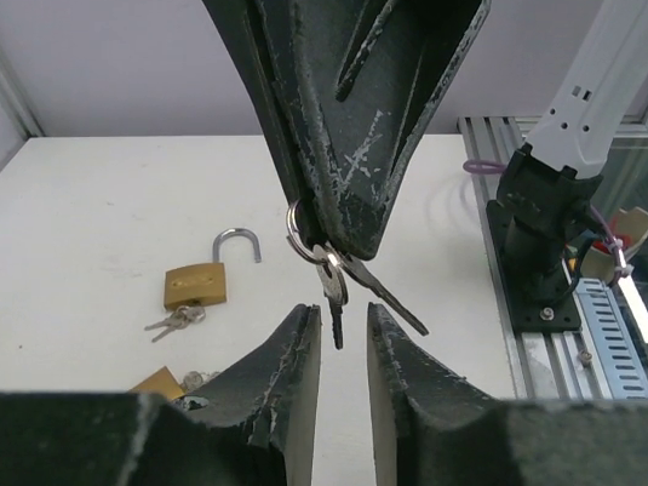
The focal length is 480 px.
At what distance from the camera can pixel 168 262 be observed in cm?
58.1

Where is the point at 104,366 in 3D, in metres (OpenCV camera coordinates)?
(-0.223, 0.126, 0.486)

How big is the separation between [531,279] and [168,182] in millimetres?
501

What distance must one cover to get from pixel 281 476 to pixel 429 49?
0.351 feet

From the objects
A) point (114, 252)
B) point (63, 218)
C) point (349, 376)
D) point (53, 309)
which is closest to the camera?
point (349, 376)

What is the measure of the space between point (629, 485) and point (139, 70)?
0.835 meters

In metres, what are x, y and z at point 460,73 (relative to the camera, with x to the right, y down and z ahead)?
(0.207, -0.256, 0.716)

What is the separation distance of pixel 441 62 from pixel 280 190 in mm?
548

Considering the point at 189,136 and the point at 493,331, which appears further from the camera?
the point at 189,136

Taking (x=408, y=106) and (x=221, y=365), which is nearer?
(x=408, y=106)

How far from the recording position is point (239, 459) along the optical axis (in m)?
0.048

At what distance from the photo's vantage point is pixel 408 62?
0.122 m

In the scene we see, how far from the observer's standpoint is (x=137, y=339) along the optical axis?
1.658 ft

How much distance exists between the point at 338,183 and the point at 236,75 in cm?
70.1

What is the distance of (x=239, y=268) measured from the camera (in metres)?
0.566

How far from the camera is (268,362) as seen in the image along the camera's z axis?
95 mm

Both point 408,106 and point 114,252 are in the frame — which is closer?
point 408,106

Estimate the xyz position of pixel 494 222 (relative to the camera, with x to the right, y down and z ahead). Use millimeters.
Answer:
(212, -25, 582)

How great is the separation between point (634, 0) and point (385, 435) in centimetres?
39.9

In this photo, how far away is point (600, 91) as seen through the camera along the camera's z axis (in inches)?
14.92

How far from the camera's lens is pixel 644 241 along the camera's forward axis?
0.554 m

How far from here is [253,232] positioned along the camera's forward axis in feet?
1.994

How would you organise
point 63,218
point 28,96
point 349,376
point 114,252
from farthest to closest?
point 28,96, point 63,218, point 114,252, point 349,376
